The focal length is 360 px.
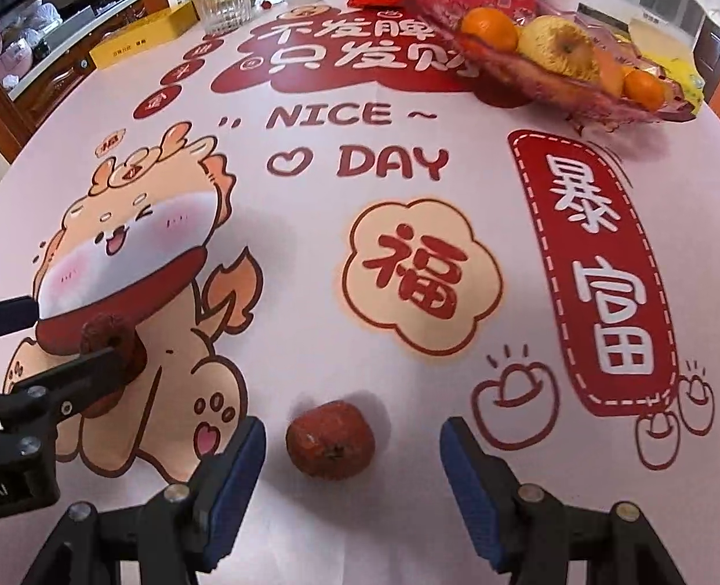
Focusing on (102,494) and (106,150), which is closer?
(102,494)

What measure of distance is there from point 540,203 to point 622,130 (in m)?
0.177

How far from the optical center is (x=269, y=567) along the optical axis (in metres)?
0.109

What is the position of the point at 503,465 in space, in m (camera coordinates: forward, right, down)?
(0.083, 0.040, 0.046)

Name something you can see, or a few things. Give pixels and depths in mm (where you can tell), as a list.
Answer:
- pink glass fruit bowl [571, 101]
- printed pink cloth [393, 279]: 169 mm

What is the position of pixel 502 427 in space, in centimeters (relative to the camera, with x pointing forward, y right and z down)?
(13.4, 6.1, 5.6)

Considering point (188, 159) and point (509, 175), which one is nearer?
point (509, 175)

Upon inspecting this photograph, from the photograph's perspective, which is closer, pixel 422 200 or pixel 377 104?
pixel 422 200

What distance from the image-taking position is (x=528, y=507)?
2.55 inches

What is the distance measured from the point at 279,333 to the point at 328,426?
5.8 cm

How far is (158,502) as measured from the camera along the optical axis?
62mm

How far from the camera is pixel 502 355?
0.149 meters

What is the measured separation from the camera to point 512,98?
24.9cm

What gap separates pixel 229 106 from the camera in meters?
0.256

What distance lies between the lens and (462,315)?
0.158 metres

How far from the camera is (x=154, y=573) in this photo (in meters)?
0.041

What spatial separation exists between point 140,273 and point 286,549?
0.167 metres

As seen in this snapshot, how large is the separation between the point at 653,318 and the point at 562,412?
91mm
